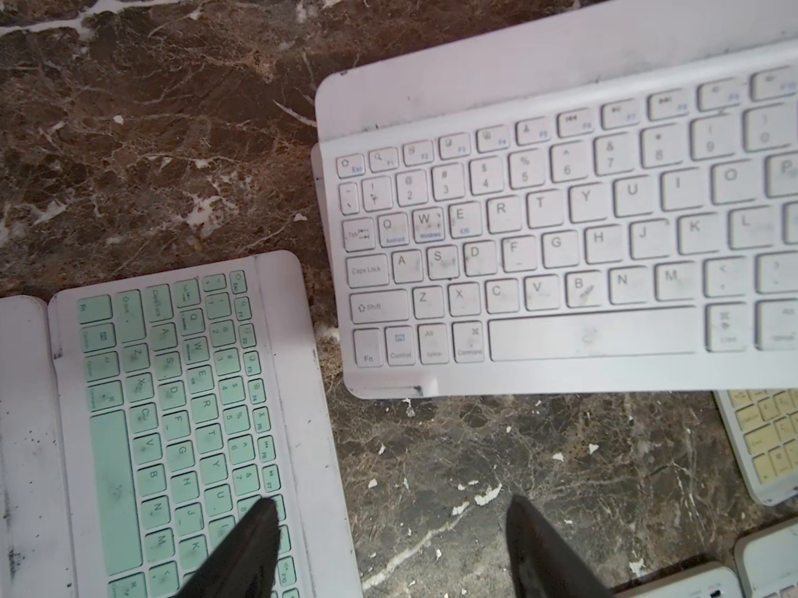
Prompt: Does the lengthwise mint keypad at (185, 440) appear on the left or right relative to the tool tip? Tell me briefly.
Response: Easy: left.

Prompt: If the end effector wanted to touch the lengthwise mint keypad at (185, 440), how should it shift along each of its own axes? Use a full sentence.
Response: It's 4.8 inches to the left, 2.9 inches down and 3.9 inches forward.

